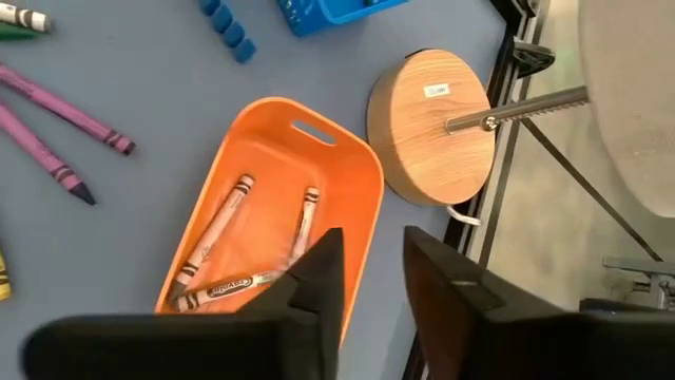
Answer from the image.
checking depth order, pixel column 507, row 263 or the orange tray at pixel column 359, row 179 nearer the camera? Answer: orange tray at pixel column 359, row 179
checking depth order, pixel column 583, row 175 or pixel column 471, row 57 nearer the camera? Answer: pixel column 471, row 57
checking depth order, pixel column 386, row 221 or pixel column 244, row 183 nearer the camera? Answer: pixel column 244, row 183
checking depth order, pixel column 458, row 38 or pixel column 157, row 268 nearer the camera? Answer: pixel column 157, row 268
